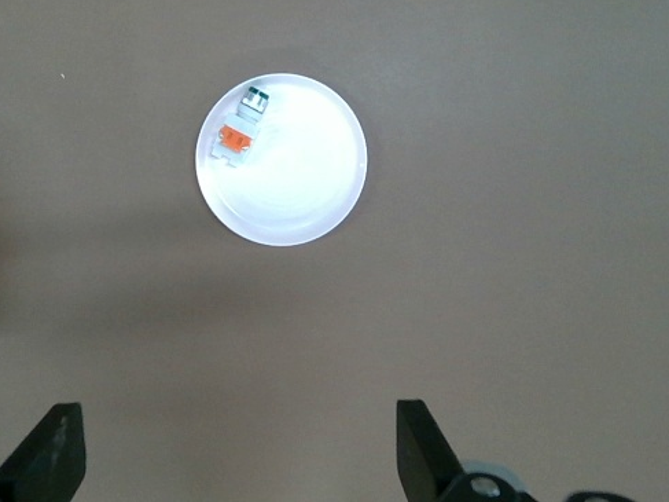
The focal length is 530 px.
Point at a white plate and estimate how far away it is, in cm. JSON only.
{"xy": [297, 184], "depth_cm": 59.0}
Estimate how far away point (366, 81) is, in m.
0.575
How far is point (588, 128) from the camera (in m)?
0.575
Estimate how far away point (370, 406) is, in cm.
62.3
